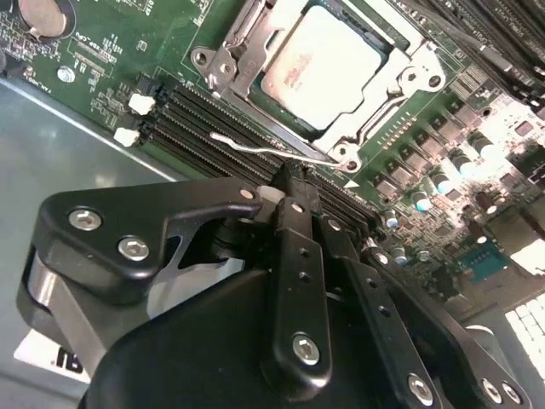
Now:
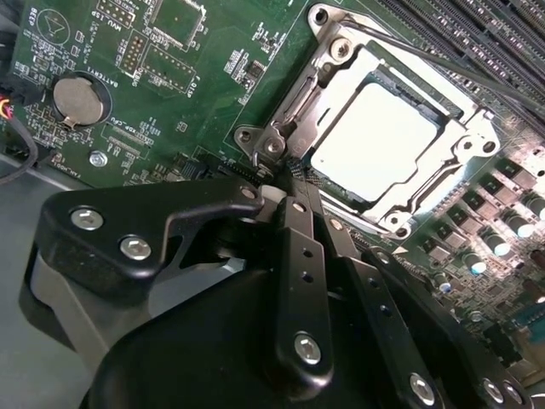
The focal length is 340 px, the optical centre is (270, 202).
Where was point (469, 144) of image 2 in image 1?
[413, 76]
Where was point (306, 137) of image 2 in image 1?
[256, 60]
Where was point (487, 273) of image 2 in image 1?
[434, 212]
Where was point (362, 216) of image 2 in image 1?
[312, 145]
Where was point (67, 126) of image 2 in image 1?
[33, 37]
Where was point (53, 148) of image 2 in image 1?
[23, 61]
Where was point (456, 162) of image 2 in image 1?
[402, 94]
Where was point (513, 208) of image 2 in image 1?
[459, 147]
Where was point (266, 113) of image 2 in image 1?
[219, 35]
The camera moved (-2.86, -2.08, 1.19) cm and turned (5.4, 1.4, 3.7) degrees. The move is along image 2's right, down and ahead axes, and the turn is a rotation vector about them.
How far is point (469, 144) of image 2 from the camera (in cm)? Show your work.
In image 1: (413, 76)
Lens distortion: small
With the camera's turn undone = (413, 76) rotated by (-5.4, -1.4, -3.7) degrees = (392, 104)
Parallax in x = 392 - 469 = -77 px
Pixels from centre = 392 - 270 = 122 px
Depth = (focal length * move right - pixels from centre * move ahead) / parallax = (340 * (-2.86) - 122 * 1.19) / (-77) = (-972.4 - 145.18) / (-77) = -1117.58 / (-77) = 14.5 cm
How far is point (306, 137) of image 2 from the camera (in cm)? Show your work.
In image 1: (256, 60)
Lens distortion: small
With the camera's turn undone = (256, 60) rotated by (-5.4, -1.4, -3.7) degrees = (240, 98)
Parallax in x = 240 - 306 = -66 px
Pixels from centre = 240 - 270 = -30 px
Depth = (focal length * move right - pixels from centre * move ahead) / parallax = (340 * (-2.86) - (-30) * 1.19) / (-66) = (-972.4 - (-35.7)) / (-66) = -936.7 / (-66) = 14.2 cm
